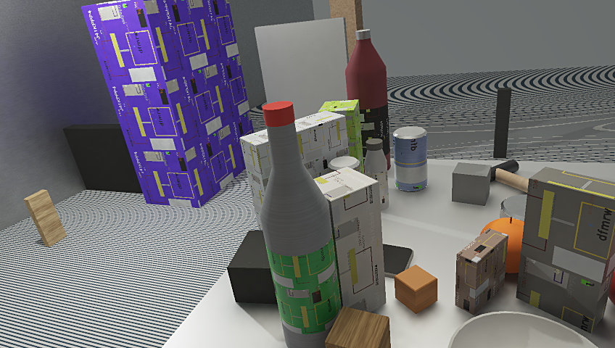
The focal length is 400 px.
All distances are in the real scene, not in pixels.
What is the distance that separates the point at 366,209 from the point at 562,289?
0.25m

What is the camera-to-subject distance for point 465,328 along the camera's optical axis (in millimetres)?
458

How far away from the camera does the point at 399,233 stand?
0.69 meters

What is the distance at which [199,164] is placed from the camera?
7.923 feet

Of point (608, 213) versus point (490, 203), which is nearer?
point (608, 213)

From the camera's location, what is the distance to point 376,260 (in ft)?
1.67

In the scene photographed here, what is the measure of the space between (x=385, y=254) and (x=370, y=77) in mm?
380

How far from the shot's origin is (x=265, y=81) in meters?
2.37

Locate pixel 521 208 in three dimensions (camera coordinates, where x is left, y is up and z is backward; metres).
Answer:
(-0.348, -0.056, -0.652)

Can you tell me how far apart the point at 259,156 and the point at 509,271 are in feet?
1.28

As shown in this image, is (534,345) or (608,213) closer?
(608,213)

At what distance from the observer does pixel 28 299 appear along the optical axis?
1.82 m

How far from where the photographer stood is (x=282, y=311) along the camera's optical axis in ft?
1.53

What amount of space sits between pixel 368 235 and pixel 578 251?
228 mm

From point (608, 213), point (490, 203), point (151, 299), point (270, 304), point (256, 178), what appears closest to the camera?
point (608, 213)

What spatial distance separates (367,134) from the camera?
881 mm

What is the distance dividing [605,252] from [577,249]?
0.03m

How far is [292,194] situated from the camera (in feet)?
1.32

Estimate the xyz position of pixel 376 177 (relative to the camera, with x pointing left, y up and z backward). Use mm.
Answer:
(-128, -7, -742)

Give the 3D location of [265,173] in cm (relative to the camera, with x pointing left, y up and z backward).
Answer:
(6.5, 0.1, -62.5)

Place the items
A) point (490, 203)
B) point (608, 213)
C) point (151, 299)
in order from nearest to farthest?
point (608, 213) → point (490, 203) → point (151, 299)

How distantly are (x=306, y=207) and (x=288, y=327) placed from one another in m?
0.16
